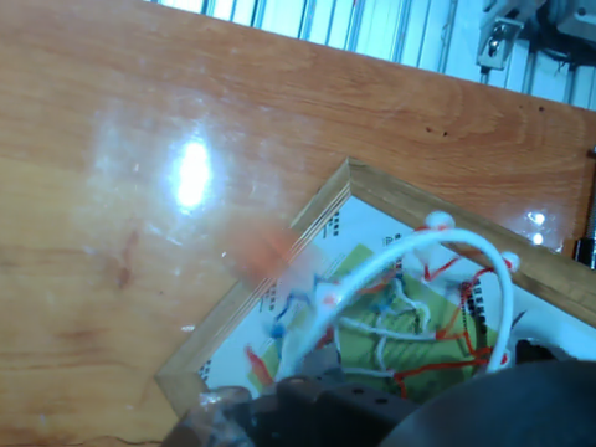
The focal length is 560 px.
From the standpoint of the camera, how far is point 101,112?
505 millimetres

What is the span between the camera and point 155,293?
0.502 m

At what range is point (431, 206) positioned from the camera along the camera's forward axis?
0.427m

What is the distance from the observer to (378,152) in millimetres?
528

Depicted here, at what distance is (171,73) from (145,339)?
23.6cm

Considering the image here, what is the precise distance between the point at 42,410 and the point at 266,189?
26.6 centimetres

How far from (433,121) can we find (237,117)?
186 mm

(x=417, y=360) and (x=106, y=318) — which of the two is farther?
(x=106, y=318)

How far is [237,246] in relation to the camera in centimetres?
51.1

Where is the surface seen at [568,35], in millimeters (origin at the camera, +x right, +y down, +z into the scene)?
(258, -180, 527)

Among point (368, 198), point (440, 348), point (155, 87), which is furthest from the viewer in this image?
point (155, 87)

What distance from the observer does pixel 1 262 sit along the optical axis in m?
0.491

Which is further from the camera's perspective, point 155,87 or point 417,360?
point 155,87

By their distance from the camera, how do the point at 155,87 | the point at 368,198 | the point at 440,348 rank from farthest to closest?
the point at 155,87 → the point at 368,198 → the point at 440,348

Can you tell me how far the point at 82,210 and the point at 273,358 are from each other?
21.2 cm

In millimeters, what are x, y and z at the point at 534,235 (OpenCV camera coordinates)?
(232, 12, 540)

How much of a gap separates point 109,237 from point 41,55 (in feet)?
0.551

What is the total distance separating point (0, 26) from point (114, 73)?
3.98 inches

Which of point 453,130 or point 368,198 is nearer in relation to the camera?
point 368,198

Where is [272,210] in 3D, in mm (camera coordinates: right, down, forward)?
(-23, -12, 516)

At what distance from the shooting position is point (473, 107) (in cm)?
54.1

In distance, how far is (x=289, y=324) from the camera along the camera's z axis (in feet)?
1.479

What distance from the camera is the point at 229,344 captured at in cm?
47.3
